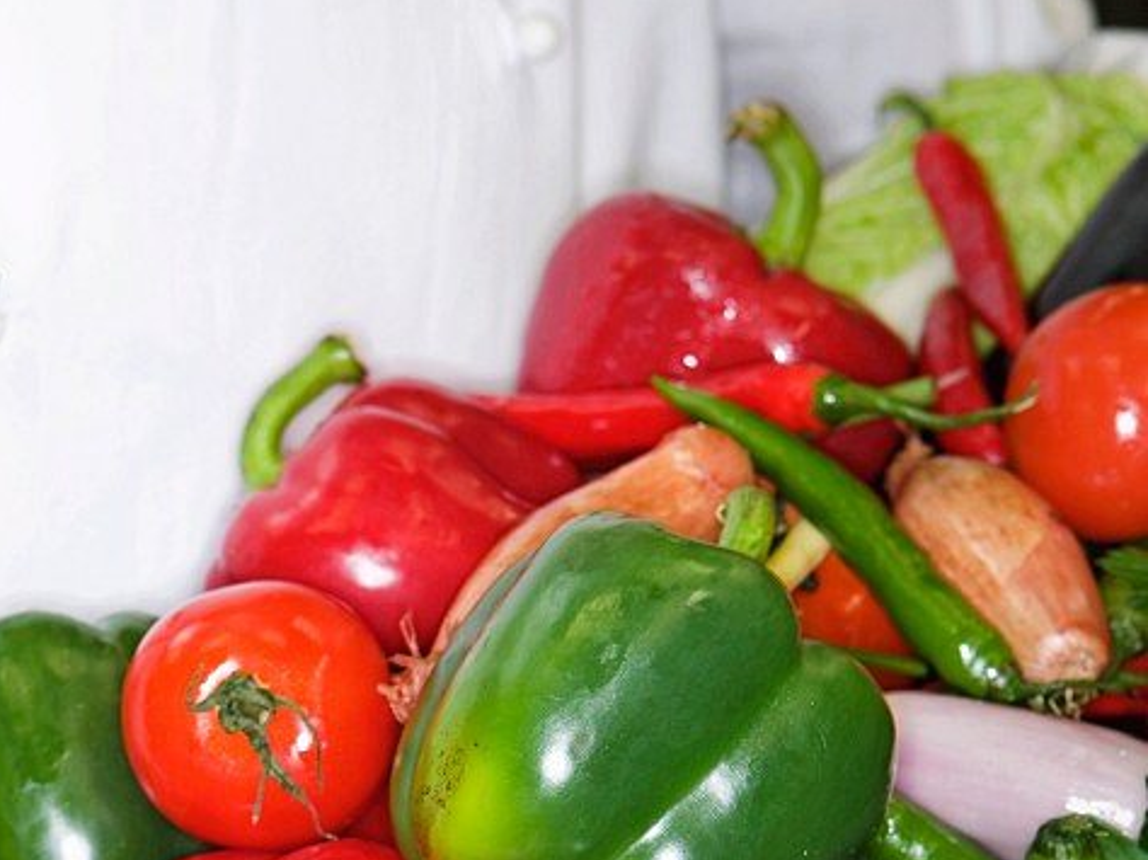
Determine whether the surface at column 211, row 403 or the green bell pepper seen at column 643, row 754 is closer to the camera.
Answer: Between the surface at column 211, row 403 and the green bell pepper seen at column 643, row 754, the lens is nearest to the green bell pepper seen at column 643, row 754.
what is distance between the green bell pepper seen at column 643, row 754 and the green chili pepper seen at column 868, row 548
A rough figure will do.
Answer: Measured in 3D, the distance from the green bell pepper seen at column 643, row 754 to the green chili pepper seen at column 868, row 548 is 13 cm.
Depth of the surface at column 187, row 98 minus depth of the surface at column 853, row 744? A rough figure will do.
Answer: The surface at column 187, row 98 is farther from the camera than the surface at column 853, row 744 by 15 cm.
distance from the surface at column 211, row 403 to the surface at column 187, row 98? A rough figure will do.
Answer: A string stretched from the surface at column 211, row 403 to the surface at column 187, row 98 would measure 8 cm.
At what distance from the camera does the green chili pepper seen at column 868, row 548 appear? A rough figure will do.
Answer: Relative to the camera, the green chili pepper seen at column 868, row 548 sits at a depth of 91 cm.
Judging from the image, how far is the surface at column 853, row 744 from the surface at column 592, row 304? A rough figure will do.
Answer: As the crow flies, the surface at column 853, row 744 to the surface at column 592, row 304 is 22 cm.
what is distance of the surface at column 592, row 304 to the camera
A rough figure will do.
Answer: The distance between the lens and the surface at column 592, row 304 is 101 cm.
